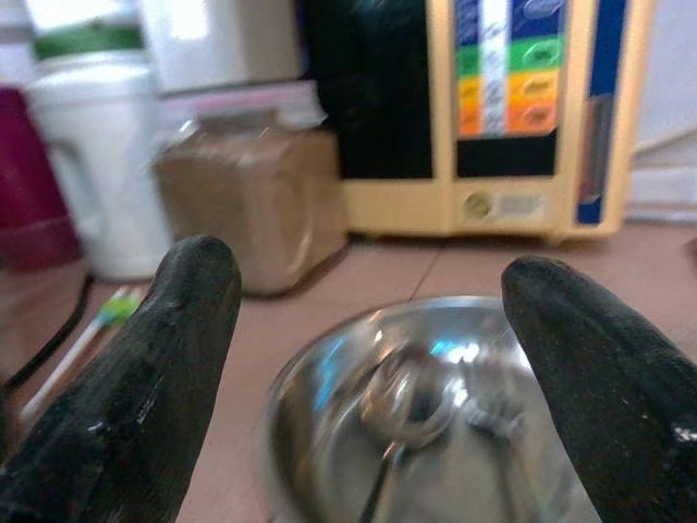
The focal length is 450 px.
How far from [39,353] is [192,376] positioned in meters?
0.276

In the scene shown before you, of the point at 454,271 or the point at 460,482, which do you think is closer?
the point at 460,482

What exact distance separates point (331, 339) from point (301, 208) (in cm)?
13.3

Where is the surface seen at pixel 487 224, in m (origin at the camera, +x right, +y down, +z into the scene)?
(0.107, -0.028, 0.348)

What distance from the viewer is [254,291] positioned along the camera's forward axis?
329 millimetres

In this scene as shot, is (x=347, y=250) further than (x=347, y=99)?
Yes

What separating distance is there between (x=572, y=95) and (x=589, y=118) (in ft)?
0.065

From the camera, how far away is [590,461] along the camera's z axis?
7.3 centimetres

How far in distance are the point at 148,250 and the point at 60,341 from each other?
10.2 centimetres

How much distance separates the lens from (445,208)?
355 mm

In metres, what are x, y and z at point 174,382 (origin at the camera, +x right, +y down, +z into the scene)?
(-0.027, 0.019, 0.066)

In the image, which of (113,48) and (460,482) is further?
(113,48)

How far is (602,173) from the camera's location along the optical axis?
310 millimetres

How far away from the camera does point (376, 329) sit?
0.224 meters

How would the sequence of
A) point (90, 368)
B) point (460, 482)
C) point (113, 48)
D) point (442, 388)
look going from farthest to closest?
point (113, 48), point (442, 388), point (460, 482), point (90, 368)

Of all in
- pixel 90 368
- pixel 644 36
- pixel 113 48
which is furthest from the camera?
pixel 113 48

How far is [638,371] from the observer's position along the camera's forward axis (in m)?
0.064

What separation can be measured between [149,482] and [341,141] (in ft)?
1.100

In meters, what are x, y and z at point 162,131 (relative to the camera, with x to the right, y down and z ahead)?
(-0.129, -0.088, 0.301)

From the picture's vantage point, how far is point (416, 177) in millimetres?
354

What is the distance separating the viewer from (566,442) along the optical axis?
0.080m

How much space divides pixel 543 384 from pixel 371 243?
1.067 feet

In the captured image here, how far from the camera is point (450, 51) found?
31.0cm
